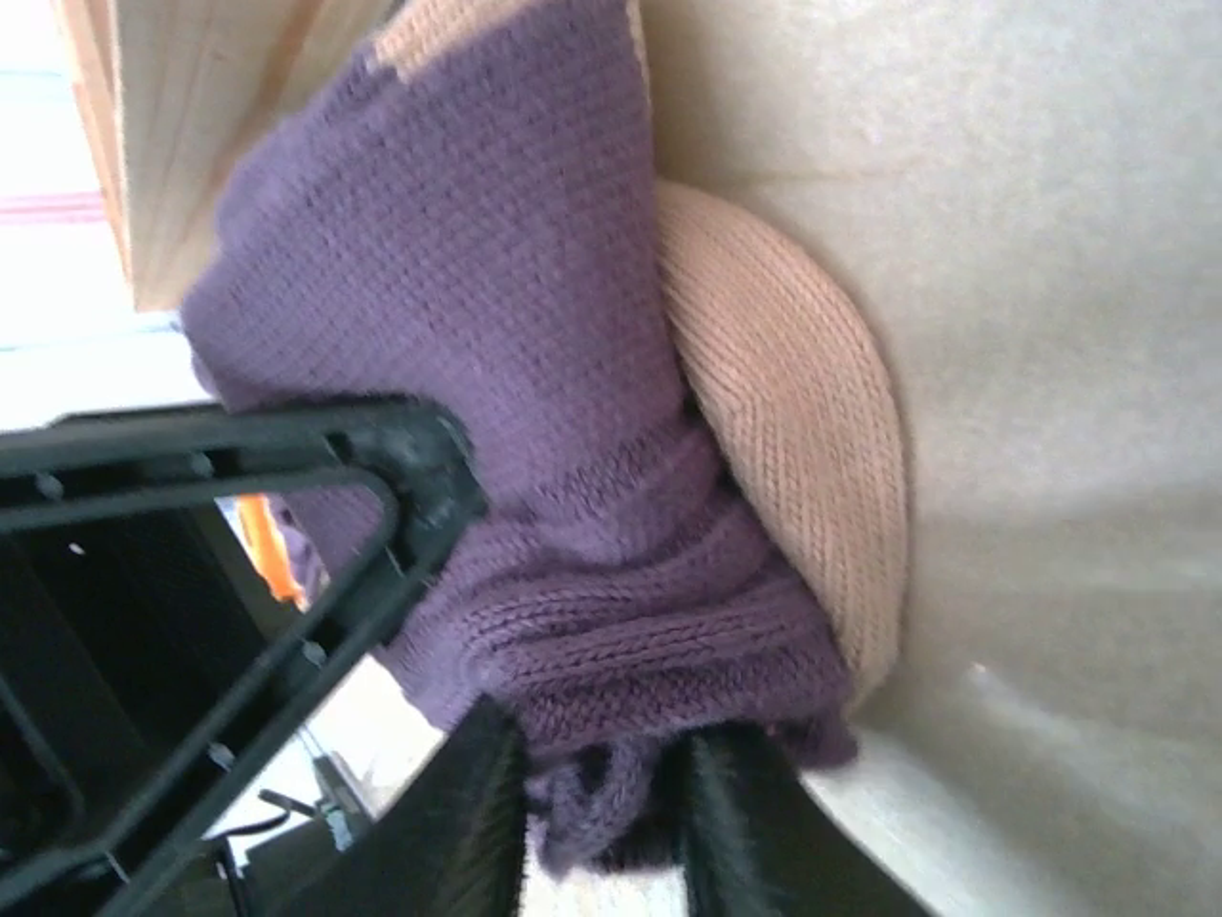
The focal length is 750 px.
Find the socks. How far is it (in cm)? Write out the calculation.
Position in the image: (497, 363)
Opposite edges: (365, 43), (622, 831)
Size in the image = √((622 − 365)² + (831 − 43)²) = 829 px
Real size ≈ 8.5 cm
Depth = focal length × real size / size in the image = 750 × 8.5 / 829 = 7.7 cm
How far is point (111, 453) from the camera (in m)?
0.078
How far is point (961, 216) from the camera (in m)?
0.067
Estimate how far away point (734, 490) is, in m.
0.081
